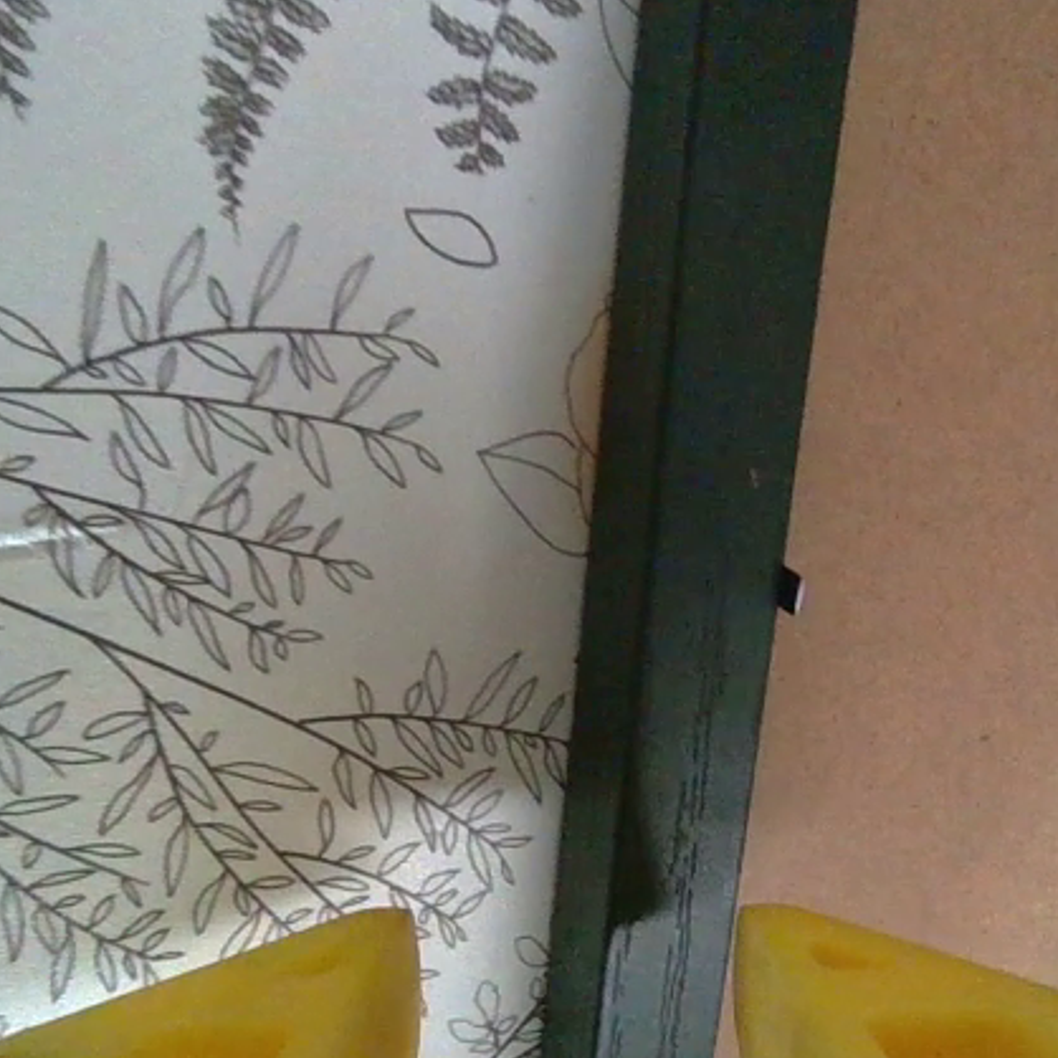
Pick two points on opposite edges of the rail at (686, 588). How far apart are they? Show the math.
Physical size ≈ 2.0 cm
Endpoints: (584, 575), (773, 600)
Apparent size = √((773 − 584)² + (600 − 575)²) = 191 px
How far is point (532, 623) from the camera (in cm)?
10.5
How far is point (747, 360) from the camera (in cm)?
9.2
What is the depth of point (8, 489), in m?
0.086
